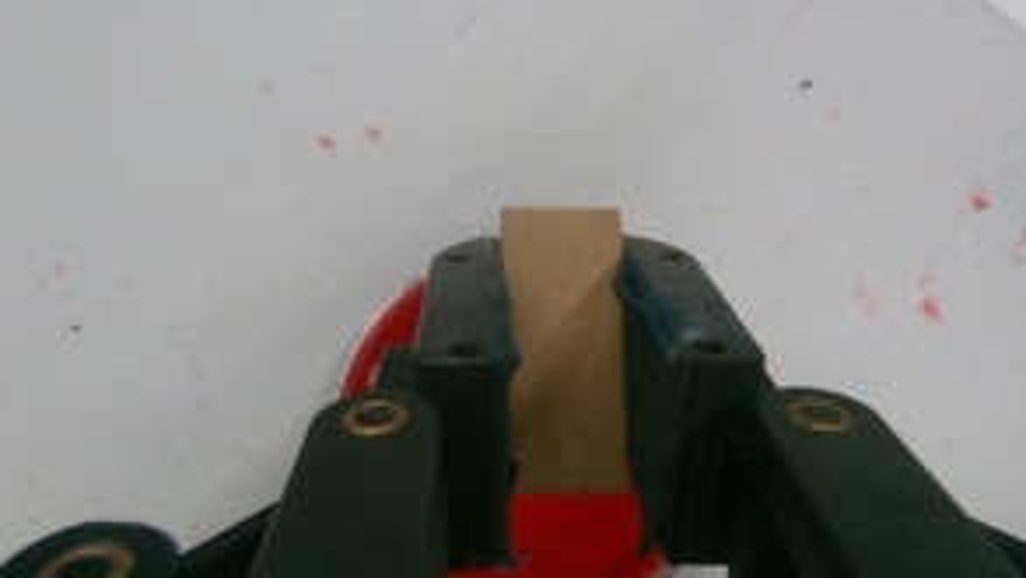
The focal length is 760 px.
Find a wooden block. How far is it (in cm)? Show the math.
Pixel: (562, 239)
Endpoints: (561, 211), (567, 491)
Apparent size = √((567 - 561)² + (491 - 211)²) = 280 px
Real size ≈ 3.9 cm
Depth = focal length · real size / apparent size = 760 · 3.9 / 280 = 10.6 cm
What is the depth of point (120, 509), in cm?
16.6
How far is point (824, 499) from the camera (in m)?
0.067
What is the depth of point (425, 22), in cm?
19.5
